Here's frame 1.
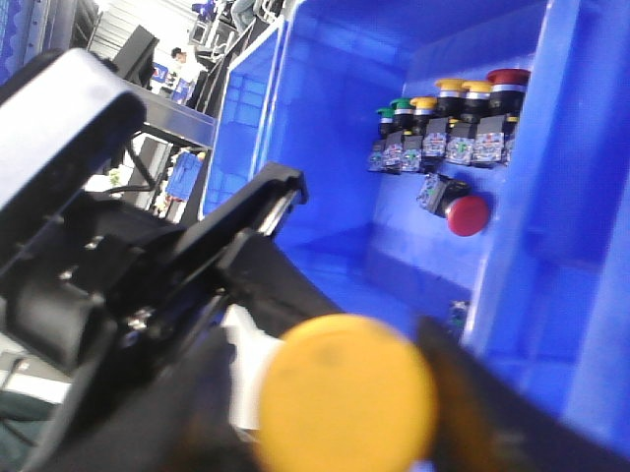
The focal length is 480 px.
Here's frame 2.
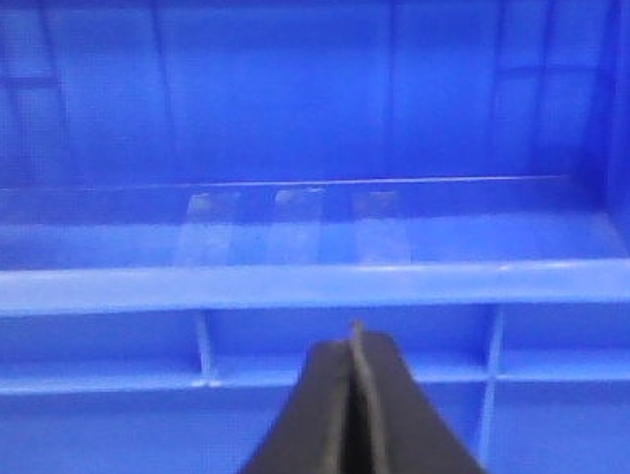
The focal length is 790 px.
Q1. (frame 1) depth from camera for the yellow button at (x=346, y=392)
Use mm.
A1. 99

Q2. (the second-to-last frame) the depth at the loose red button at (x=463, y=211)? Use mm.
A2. 429

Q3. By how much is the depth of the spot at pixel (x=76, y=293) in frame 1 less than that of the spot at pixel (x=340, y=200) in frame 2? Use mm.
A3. 349

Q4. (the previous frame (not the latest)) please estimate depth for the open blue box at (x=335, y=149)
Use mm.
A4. 595

